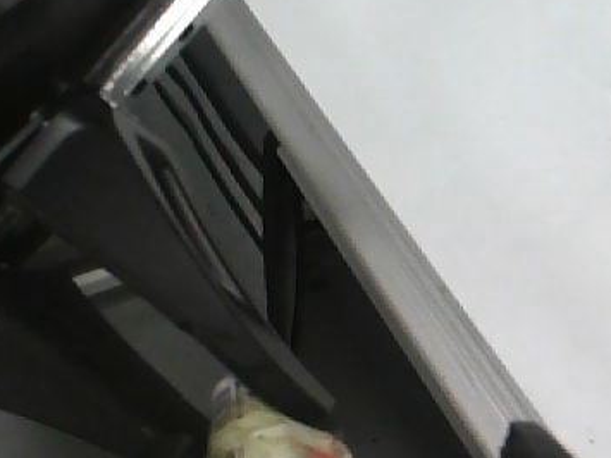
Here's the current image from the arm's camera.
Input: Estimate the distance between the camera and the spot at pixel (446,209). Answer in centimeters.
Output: Roughly 26.1 centimetres
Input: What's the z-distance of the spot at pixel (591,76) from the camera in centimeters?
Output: Roughly 23.5 centimetres
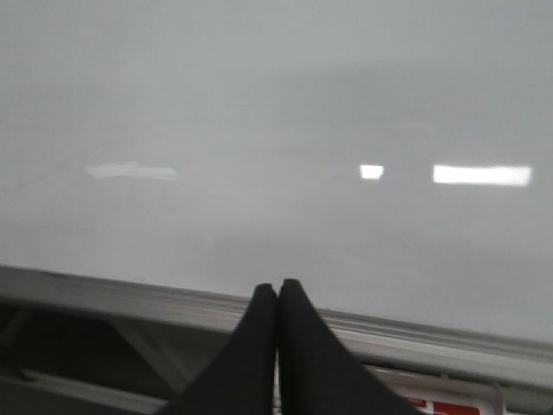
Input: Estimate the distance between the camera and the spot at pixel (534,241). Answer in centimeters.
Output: Roughly 18.6 centimetres
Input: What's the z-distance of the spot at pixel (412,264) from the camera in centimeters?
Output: Roughly 19.9 centimetres
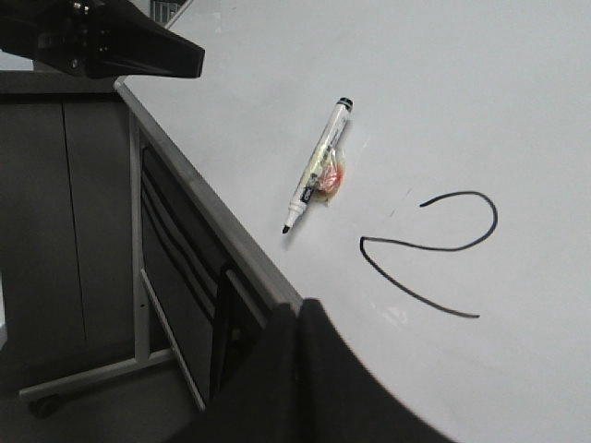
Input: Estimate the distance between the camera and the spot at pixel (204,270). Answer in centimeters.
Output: Roughly 61.4 centimetres
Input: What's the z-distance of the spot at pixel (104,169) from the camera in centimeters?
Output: Roughly 95.2 centimetres
